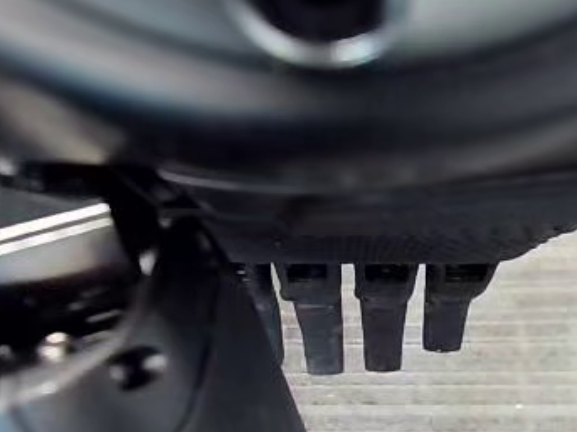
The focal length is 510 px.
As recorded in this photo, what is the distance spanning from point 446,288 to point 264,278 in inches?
1.90

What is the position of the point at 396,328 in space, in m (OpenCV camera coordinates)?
(0.034, 0.036, 0.156)

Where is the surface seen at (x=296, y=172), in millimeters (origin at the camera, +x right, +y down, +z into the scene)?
(1, -5, 60)

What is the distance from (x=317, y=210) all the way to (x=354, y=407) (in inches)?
20.38

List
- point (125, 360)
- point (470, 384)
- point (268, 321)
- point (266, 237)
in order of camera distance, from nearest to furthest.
point (125, 360) → point (266, 237) → point (268, 321) → point (470, 384)

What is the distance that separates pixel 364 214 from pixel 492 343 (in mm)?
521

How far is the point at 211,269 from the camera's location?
0.066m

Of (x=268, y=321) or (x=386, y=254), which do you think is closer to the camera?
(x=386, y=254)

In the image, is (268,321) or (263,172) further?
(268,321)

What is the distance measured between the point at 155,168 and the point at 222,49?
0.015m

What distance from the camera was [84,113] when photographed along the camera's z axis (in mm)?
56

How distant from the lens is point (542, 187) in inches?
2.58

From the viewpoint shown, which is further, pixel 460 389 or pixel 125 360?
pixel 460 389

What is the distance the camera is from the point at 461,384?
0.514m

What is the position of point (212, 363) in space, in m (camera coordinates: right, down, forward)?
(-0.009, 0.018, 0.061)

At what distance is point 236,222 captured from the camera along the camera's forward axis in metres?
0.071

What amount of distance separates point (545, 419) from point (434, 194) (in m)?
0.524

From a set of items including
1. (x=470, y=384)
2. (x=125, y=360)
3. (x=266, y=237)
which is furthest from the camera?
(x=470, y=384)

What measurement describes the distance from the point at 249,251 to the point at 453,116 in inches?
1.50

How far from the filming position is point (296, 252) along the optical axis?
82 mm

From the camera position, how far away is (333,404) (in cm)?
54.4

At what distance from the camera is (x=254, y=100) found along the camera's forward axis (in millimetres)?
56

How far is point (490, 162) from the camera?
6.1 cm
